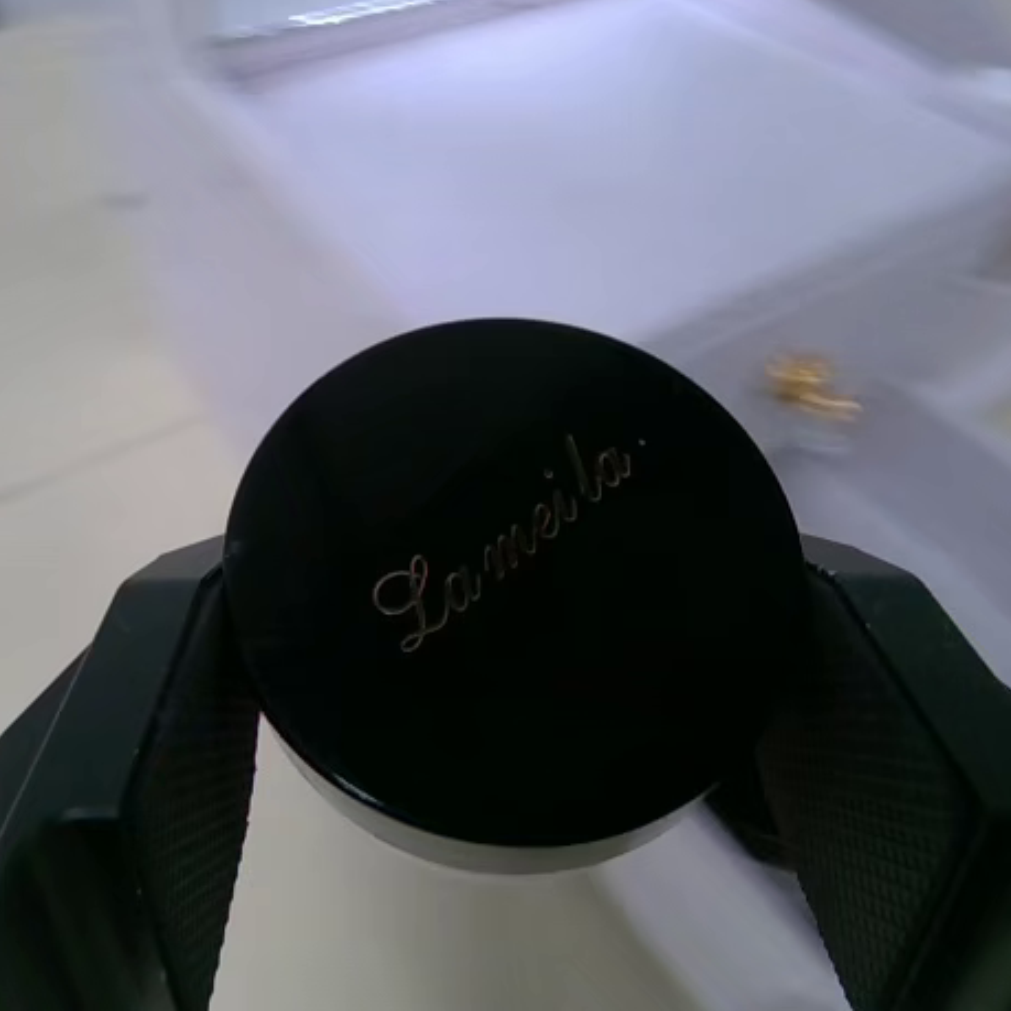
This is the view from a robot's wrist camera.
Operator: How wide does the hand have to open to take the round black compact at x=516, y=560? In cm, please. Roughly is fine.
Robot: 5 cm
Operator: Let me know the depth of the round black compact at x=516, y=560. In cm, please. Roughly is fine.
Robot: 8 cm
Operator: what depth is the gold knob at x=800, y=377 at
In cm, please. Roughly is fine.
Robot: 18 cm
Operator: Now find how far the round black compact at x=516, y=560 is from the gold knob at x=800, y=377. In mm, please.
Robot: 126 mm
